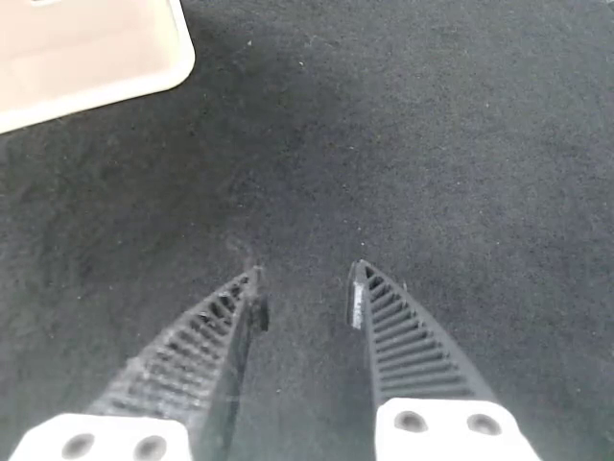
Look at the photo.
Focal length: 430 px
Taking point (253, 361) as the reference, point (451, 87) is farther away by 1.7 inches.
The camera sees point (484, 170) at a depth of 7.6 inches.
Relative to the camera, point (607, 337) sits at a depth of 6.6 inches.
